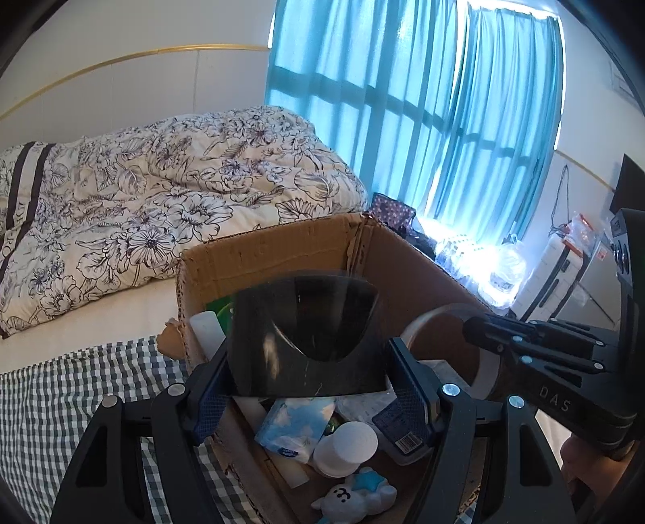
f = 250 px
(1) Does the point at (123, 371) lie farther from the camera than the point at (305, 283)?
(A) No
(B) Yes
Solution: B
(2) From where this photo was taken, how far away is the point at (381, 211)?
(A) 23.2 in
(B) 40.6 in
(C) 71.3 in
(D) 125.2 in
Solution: C
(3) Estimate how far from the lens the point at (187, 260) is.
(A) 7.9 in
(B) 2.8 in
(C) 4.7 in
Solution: A
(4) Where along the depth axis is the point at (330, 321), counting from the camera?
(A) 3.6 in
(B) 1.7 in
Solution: A
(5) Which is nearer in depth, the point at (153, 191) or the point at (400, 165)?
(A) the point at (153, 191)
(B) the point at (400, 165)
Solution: A
